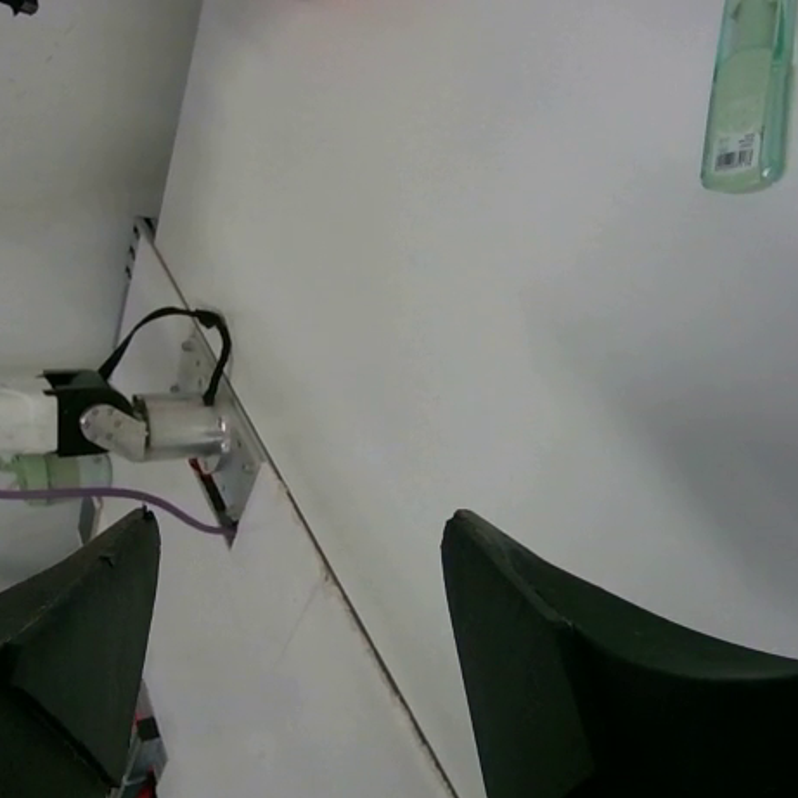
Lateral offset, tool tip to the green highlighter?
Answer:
16.7 cm right
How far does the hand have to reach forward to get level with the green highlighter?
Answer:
17.1 cm
